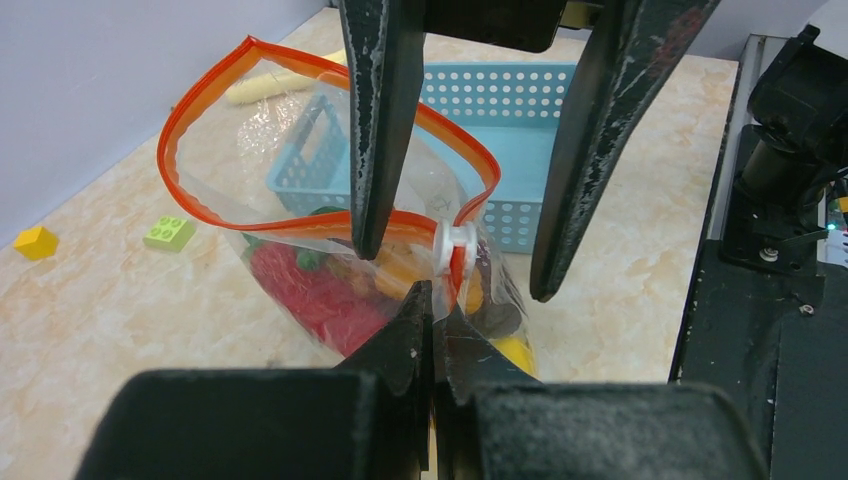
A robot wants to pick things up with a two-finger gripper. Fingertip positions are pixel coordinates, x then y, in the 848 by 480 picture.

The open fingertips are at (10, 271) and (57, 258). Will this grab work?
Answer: No

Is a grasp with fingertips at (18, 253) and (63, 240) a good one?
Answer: Yes

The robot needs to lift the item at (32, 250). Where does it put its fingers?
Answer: [[9, 256], [73, 236]]

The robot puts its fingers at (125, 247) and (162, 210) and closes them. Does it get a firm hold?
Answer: No

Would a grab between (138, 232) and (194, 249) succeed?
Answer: Yes

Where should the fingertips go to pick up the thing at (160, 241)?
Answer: [[138, 254], [199, 216]]

